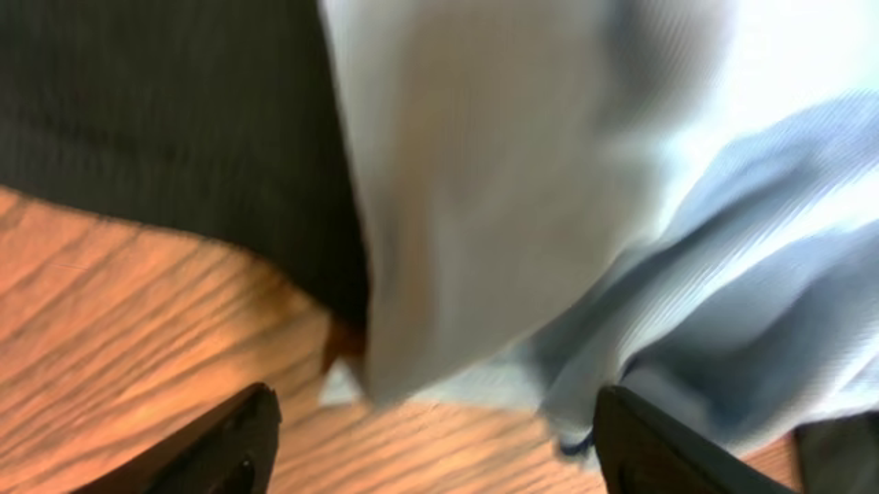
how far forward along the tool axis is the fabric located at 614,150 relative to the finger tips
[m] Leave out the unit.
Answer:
0.017
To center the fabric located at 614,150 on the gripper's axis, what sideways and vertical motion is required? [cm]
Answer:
right by 3.6, up by 5.1
